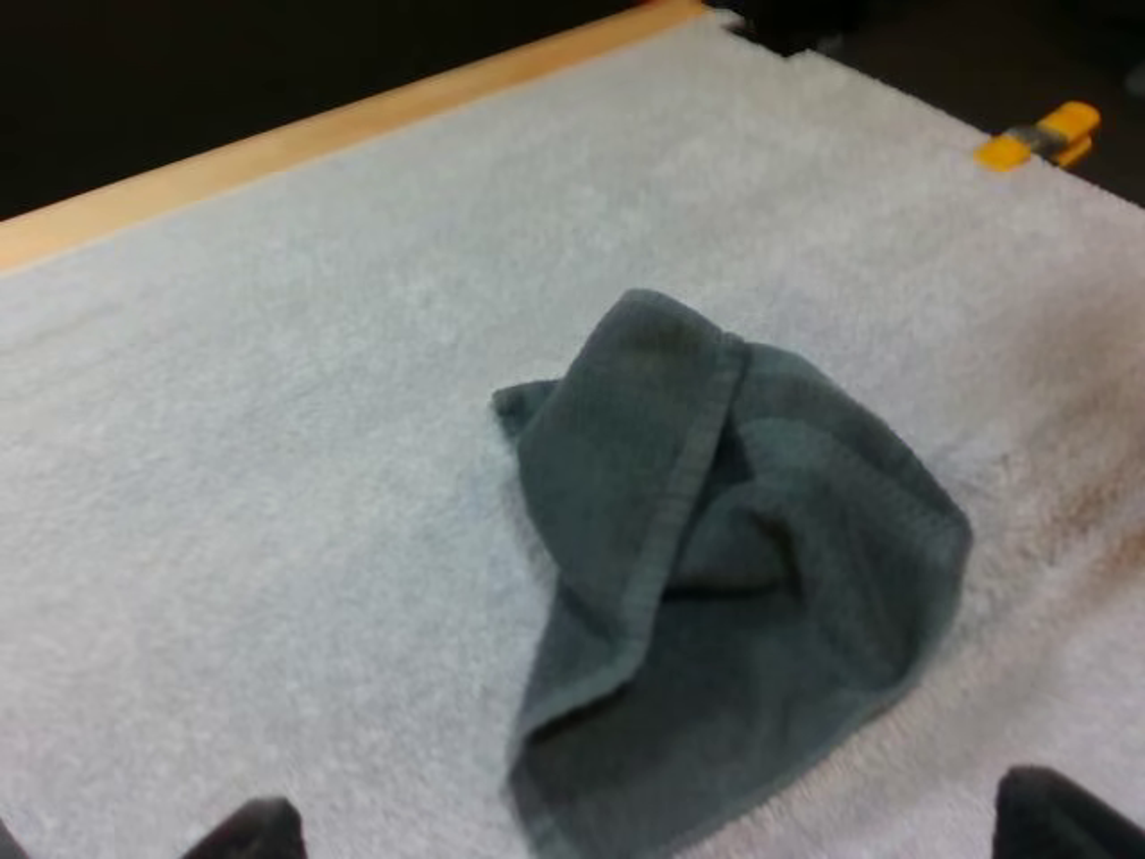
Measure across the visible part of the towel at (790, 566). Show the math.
Real span ~ 17.1 cm
Endpoints: (560, 577), (964, 558)
Span in the image = sqrt((964 - 560)**2 + (577 - 558)**2) = 404 px
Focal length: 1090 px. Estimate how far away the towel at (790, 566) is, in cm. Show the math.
Distance from the camera = focal length * real span / span in the image = 1090 * 17.1 / 404 = 46.1 cm
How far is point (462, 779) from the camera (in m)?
0.410
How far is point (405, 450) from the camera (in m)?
0.516
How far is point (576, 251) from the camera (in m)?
0.614
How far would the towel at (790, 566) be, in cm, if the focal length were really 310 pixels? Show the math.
Distance from the camera = focal length * real span / span in the image = 310 * 17.1 / 404 = 13.1 cm
